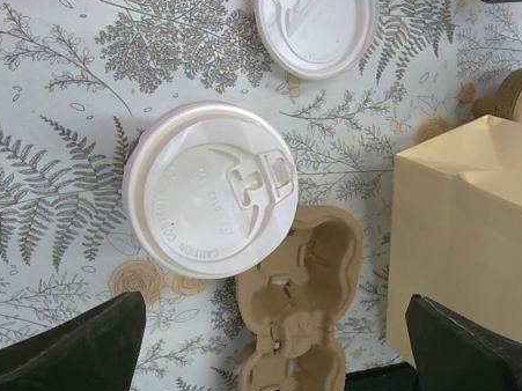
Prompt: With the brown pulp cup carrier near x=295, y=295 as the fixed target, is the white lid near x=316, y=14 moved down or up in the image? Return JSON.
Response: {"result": "down"}

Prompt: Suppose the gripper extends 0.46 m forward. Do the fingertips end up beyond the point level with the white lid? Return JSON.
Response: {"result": true}

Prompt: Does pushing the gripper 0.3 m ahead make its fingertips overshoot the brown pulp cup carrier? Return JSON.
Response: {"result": true}

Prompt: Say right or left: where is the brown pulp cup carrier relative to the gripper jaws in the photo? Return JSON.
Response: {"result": "right"}

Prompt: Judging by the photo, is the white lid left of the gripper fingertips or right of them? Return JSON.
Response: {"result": "right"}

